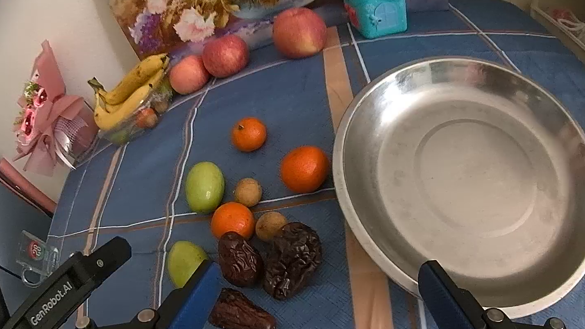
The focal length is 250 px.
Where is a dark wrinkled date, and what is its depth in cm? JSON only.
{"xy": [295, 254], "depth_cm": 15.9}
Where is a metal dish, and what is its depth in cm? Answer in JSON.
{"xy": [459, 165], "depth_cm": 18.5}
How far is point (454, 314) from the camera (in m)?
0.071
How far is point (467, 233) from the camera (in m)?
0.158
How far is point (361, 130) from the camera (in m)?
0.202
